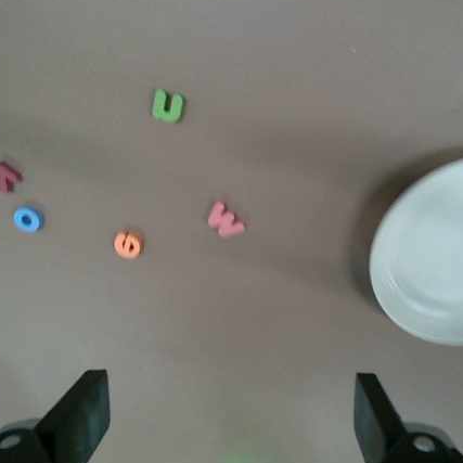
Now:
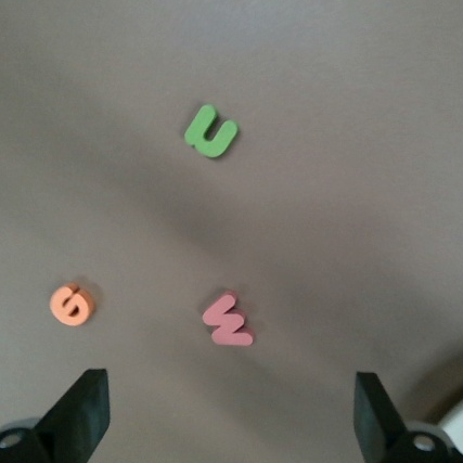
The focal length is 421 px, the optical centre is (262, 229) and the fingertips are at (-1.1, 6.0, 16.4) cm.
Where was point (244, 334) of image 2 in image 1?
[239, 225]
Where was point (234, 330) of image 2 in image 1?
[231, 224]
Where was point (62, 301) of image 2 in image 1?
[121, 244]
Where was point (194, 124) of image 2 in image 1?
[155, 104]
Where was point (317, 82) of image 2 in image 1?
[221, 50]
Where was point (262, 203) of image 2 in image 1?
[217, 138]
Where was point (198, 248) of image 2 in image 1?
[189, 180]
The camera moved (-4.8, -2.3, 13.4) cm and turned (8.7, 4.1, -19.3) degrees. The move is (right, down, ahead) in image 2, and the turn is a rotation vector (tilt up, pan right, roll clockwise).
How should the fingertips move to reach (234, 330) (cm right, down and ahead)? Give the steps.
Same point in image 1: (231, 224)
Lens distortion: small
Corrected for the turn = (231, 224) rotated by (-8.7, -4.1, 19.3) degrees = (193, 272)
Disparity in y = 272 - 330 = -58 px
Pixels from centre = 272 - 229 = 43 px
Depth = (focal length * move down - pixels from centre * move ahead) / disparity = (421 * (-2.3) - 43 * 13.4) / (-58) = (-968.3 - 576.2) / (-58) = -1544.5 / (-58) = 26.6 cm
Right of the camera = (x - centre x) * depth / focal length = (234 - 262) * 26.6 / 421 = -1.8 cm
Down from the camera = (y - centre y) * depth / focal length = (330 - 229) * 26.6 / 421 = 6.4 cm
Offset = (right, down, depth) - fingertips = (-1.8, 6.4, 26.6) - (-1.1, 6.0, 16.4) = (-0.7, 0.4, 10.2) cm
Between the fingers? no
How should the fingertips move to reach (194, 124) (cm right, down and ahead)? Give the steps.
Same point in image 1: (155, 104)
Lens distortion: small
Corrected for the turn = (155, 104) rotated by (-8.7, -4.1, 19.3) degrees = (164, 136)
Disparity in x = 164 - 194 = -30 px
Pixels from centre = 164 - 262 = -98 px
Depth = (focal length * move right - pixels from centre * move ahead) / disparity = (421 * (-4.8) - (-98) * 13.4) / (-30) = (-2020.8 - (-1313.2)) / (-30) = -707.6 / (-30) = 23.6 cm
Right of the camera = (x - centre x) * depth / focal length = (194 - 262) * 23.6 / 421 = -3.8 cm
Down from the camera = (y - centre y) * depth / focal length = (124 - 229) * 23.6 / 421 = -5.9 cm
Offset = (right, down, depth) - fingertips = (-3.8, -5.9, 23.6) - (-1.1, 6.0, 16.4) = (-2.7, -11.9, 7.2) cm
Between the fingers? no
